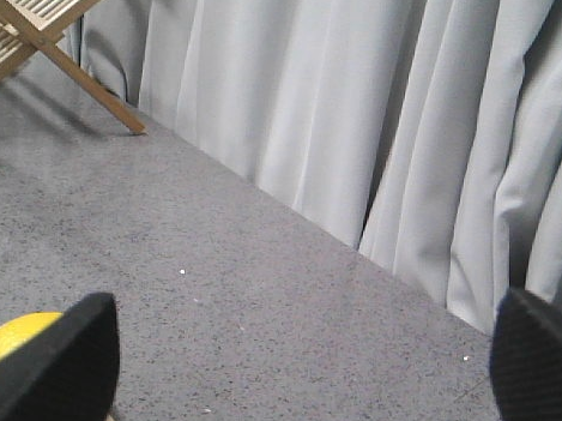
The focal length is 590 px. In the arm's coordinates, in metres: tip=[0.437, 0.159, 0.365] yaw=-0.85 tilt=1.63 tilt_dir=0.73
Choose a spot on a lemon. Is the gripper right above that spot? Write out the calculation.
Lemon: at (17, 331)
Where the gripper would land: below the image
Gap right in the image ≈ -0.137 m
Gap up in the image ≈ 0.180 m
Image right, in the arm's axes = (cos(yaw), sin(yaw)) = (cos(-0.85), sin(-0.85)) = (0.660, -0.751)
Image up, in the arm's axes = (-sin(yaw), cos(yaw)) = (0.751, 0.660)
Move = gap right * image right + gap up * image up = -0.137 * (0.660, -0.751) + 0.180 * (0.751, 0.660) = (0.045, 0.222) m
Goal = tip + move = (0.437, 0.159) + (0.045, 0.222) = (0.482, 0.381) m
Distance to move = sqrt(0.045^2 + 0.222^2) = 0.227 m
Lined up (within 0.02 m)? 0.227 >= 0.02, so no
